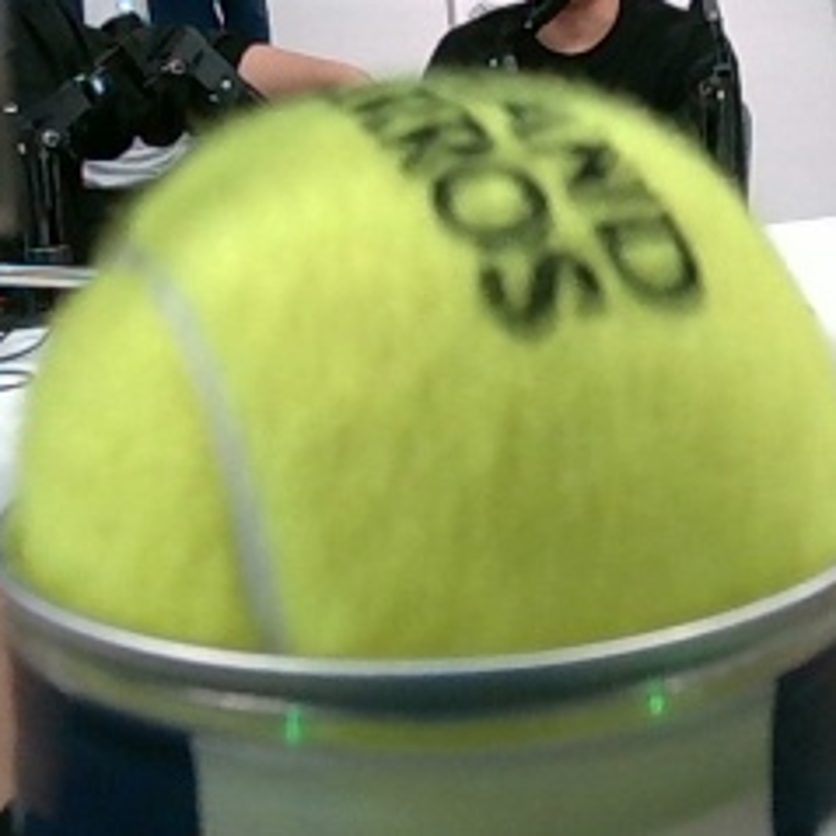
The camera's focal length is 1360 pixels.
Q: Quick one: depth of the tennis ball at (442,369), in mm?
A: 88
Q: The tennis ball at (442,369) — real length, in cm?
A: 6.0
